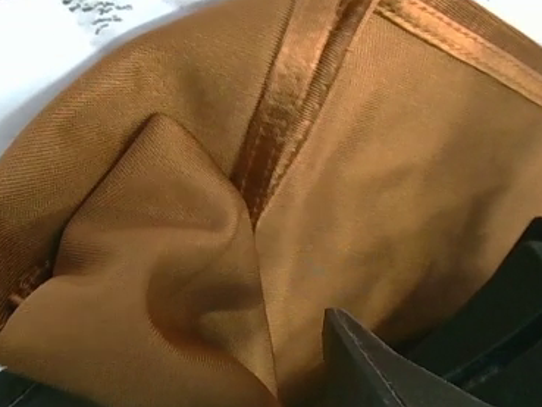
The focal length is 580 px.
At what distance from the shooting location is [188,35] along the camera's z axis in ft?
0.389

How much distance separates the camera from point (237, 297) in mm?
135

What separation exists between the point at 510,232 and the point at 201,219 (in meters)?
0.129

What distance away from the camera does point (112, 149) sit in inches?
4.65

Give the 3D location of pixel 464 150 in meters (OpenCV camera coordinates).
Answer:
(0.058, -0.016, 0.177)

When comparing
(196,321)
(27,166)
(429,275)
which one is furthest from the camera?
(429,275)

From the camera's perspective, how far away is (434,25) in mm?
149

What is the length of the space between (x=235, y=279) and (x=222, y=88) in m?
0.042

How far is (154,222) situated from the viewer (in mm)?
118

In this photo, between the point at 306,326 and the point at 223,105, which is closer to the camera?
the point at 223,105

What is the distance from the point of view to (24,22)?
107 millimetres

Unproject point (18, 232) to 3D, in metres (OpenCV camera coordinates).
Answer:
(-0.049, 0.006, 0.110)

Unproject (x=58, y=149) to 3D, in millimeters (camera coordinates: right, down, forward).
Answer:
(-41, -10, 110)

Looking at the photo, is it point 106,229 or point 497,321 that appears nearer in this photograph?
point 106,229

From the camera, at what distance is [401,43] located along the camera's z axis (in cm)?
14.7

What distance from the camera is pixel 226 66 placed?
123 mm

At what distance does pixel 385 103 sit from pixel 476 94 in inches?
1.33

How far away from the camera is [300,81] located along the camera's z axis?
130 mm

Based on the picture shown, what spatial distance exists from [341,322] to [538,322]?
6.3 centimetres

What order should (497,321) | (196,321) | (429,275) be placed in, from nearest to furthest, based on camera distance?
1. (196,321)
2. (497,321)
3. (429,275)

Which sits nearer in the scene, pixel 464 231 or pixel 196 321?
pixel 196 321

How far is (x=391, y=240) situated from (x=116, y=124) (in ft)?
0.305
